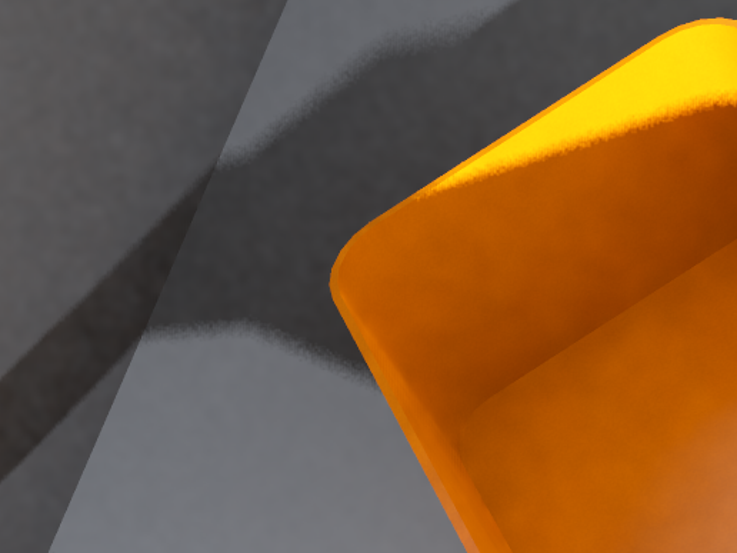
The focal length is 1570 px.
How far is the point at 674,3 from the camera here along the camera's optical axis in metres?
0.526

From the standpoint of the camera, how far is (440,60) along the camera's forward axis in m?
0.528

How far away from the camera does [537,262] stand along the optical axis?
1.479 feet

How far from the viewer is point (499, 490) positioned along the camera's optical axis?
45.0cm

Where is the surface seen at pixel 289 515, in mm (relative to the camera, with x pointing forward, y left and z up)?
(473, 24, -72)

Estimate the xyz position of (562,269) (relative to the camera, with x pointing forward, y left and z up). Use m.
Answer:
(0.455, -0.056, 0.002)

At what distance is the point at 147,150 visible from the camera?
18.39 inches

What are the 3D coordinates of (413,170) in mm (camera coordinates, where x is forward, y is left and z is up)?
(513, -15, 34)

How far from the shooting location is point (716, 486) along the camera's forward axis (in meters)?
0.416

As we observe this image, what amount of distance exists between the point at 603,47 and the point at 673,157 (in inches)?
3.49

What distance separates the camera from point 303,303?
0.500 meters

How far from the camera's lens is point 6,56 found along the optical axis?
374mm

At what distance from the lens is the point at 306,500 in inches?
18.66

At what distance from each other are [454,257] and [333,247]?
0.246 ft
